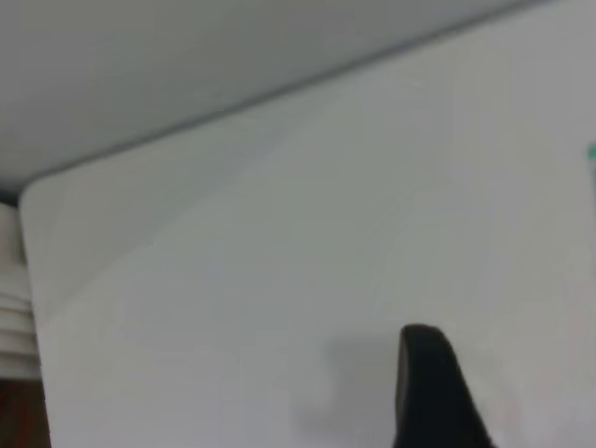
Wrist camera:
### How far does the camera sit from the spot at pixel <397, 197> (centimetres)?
about 64.4cm

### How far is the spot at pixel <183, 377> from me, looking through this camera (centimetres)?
about 65.4cm

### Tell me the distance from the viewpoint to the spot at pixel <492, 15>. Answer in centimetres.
about 65.6cm

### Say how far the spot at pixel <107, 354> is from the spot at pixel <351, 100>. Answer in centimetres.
about 36.9cm

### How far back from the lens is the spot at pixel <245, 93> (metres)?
about 0.682m

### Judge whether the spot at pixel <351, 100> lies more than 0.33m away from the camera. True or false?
true

